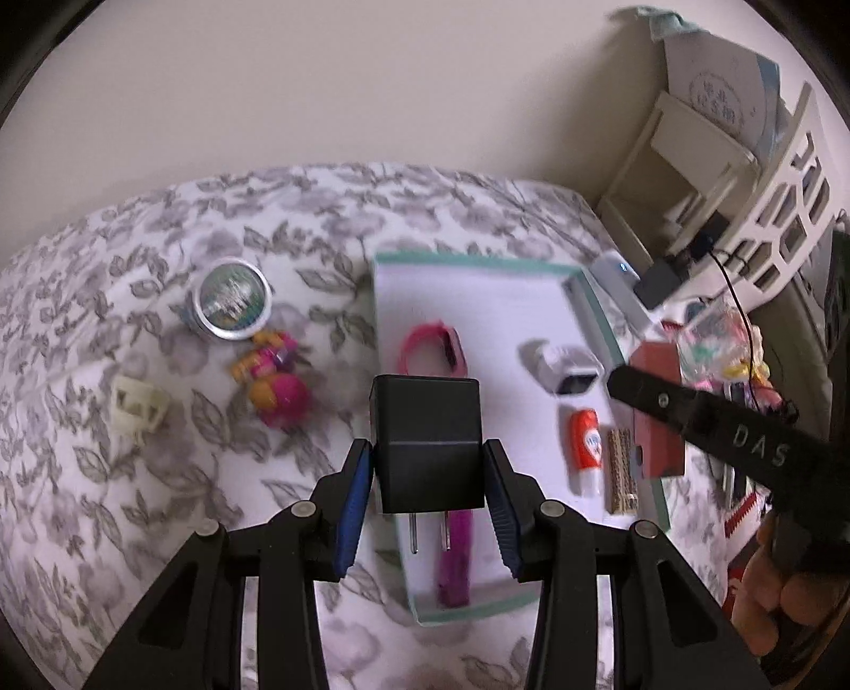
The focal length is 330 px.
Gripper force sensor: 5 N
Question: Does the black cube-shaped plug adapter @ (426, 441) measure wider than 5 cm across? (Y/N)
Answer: N

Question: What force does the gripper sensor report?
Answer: 5 N

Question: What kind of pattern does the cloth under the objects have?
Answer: A grey and white floral pattern.

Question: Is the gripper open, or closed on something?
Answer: Closed on a black block.

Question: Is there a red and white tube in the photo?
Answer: Yes, there is.

